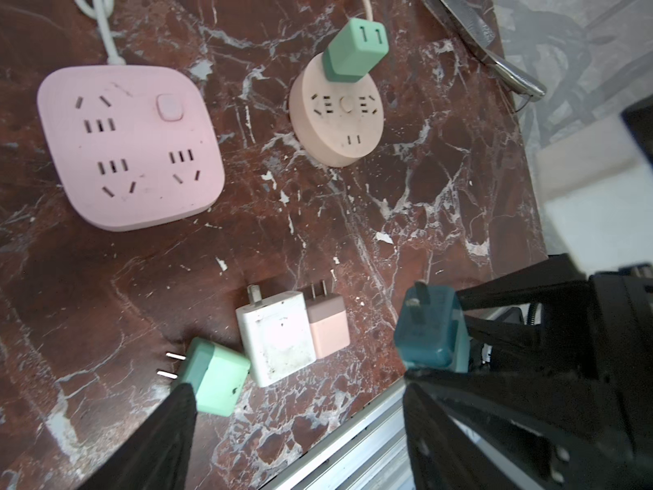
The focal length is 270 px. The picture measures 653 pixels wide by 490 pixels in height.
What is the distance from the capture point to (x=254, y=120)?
25.2cm

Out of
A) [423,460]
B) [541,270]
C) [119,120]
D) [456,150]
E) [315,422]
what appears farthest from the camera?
[456,150]

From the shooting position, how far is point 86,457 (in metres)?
0.169

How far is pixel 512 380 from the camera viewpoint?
0.120 meters

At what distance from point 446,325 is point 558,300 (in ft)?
0.180

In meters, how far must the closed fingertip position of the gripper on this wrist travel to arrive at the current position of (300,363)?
0.139

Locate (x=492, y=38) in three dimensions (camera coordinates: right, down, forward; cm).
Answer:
(27.1, -31.8, 47.9)

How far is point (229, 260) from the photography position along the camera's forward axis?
0.231 m

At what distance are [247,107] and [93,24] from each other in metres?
0.120

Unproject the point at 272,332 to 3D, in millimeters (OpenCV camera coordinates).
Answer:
(-44, 65, 214)

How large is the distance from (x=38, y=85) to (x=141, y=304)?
0.507ft

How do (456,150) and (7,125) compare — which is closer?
(7,125)

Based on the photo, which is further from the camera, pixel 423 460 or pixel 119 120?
pixel 119 120

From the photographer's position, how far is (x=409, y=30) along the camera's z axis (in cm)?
39.1

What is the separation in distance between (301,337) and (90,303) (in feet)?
0.509

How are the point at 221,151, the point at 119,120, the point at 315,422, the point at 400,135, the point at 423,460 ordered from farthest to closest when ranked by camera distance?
the point at 400,135
the point at 315,422
the point at 221,151
the point at 119,120
the point at 423,460

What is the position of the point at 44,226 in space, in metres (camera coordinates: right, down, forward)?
(-0.186, -0.011, 0.164)

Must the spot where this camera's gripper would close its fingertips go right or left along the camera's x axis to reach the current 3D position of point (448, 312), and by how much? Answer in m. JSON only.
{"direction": "right", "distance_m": 0.070}

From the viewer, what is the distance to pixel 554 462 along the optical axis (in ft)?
0.408

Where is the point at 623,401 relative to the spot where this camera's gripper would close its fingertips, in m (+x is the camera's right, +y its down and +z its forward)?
(0.105, -0.003, 0.005)

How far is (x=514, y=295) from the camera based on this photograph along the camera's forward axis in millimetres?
148

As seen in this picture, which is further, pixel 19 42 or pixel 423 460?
pixel 19 42

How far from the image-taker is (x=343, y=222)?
301mm

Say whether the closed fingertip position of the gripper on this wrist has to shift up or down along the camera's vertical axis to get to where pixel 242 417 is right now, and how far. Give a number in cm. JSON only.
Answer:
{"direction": "down", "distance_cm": 8.6}

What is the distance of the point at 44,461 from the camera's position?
15.7 centimetres

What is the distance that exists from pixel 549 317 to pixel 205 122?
0.793ft

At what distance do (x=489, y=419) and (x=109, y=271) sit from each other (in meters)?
0.245
